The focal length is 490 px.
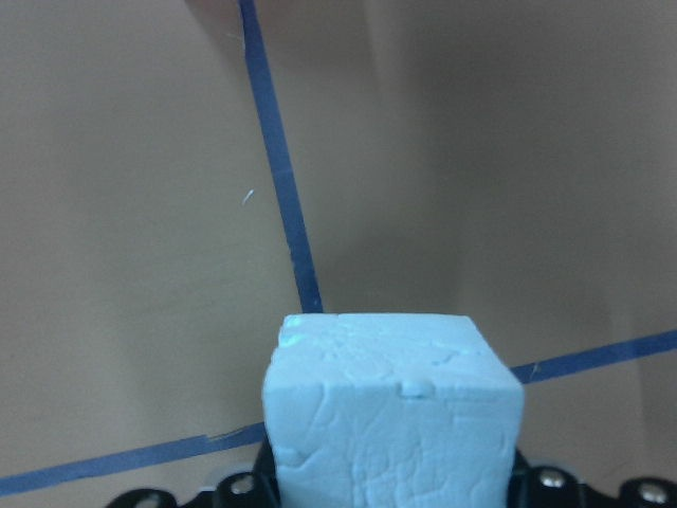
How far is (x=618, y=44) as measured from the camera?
231 mm

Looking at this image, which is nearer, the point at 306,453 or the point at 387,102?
the point at 306,453

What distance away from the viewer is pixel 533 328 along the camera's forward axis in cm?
24.3

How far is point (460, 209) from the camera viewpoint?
0.236m

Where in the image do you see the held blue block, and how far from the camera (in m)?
[391,418], 0.110 m

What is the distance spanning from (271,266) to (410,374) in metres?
0.134

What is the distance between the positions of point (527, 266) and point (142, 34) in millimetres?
211

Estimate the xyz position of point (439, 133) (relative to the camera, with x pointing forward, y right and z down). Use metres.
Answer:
(0.233, 0.047, -0.058)

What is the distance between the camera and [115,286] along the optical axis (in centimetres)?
23.4

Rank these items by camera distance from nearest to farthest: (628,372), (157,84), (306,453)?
1. (306,453)
2. (157,84)
3. (628,372)

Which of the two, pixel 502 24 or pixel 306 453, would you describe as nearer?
pixel 306 453

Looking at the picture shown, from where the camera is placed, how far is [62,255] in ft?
0.761

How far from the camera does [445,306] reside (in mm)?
241

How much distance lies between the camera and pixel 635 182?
23.8cm

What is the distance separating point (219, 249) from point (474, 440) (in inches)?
6.26

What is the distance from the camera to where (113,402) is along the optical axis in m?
0.240

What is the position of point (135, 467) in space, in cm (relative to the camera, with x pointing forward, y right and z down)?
(24.3, -10.2, 10.5)

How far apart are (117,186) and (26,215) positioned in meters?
0.045
